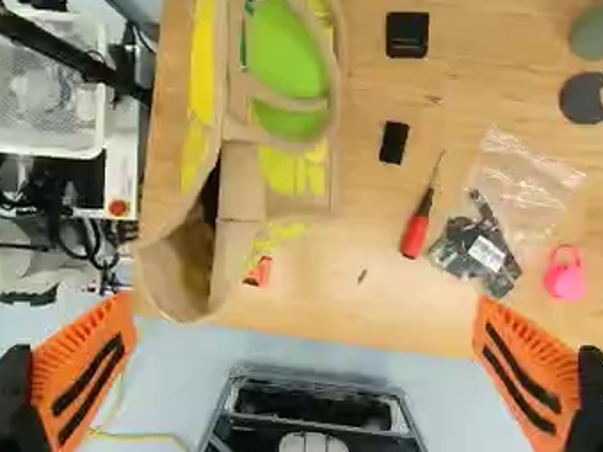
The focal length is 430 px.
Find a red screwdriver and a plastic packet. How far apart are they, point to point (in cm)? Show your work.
Red screwdriver: pixel (418, 223), depth ≈ 62.5 cm
Plastic packet: pixel (518, 191), depth ≈ 63.7 cm
Gap in the image plane ≈ 16.0 cm
Depth gap = 63.7 - 62.5 = 1.2 cm
Distance = sqrt(gap in the image plane^2 + depth gap^2) = sqrt(16.0^2 + 1.2^2) = 16.0 cm
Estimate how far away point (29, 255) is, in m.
0.762
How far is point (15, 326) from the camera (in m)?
1.388
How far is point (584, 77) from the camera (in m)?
0.611
